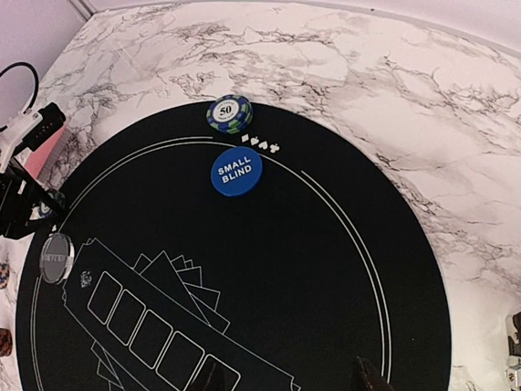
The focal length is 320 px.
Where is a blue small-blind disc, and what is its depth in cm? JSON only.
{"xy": [235, 171], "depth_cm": 27.5}
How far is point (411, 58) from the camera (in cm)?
28.2
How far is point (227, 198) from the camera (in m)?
0.272
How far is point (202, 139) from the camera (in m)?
0.301
